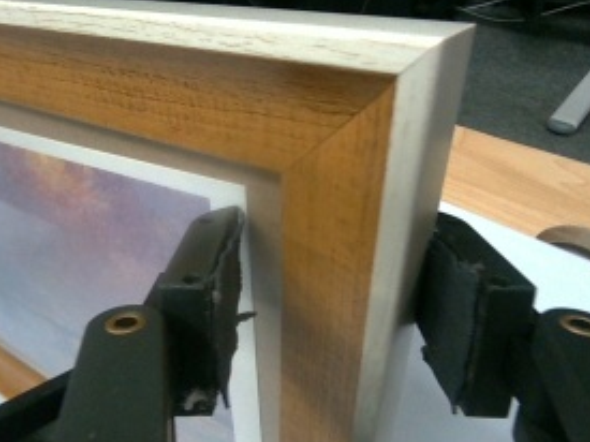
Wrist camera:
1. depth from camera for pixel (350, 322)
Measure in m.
0.086 meters
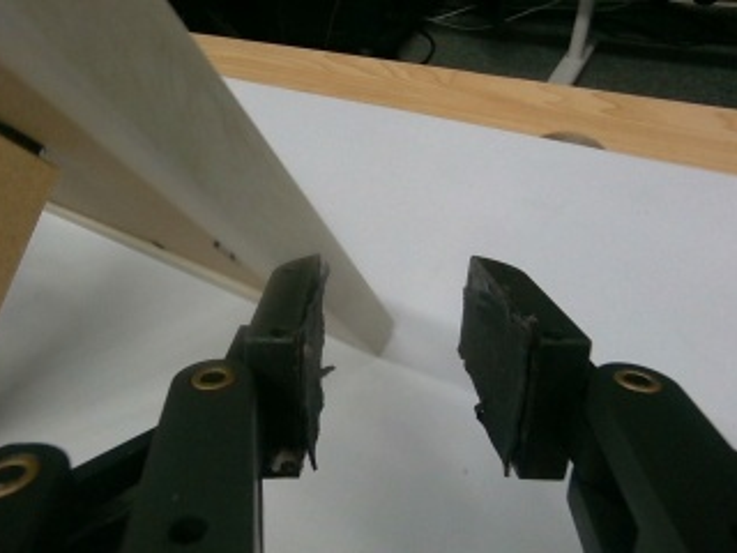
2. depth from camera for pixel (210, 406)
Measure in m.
0.065 meters
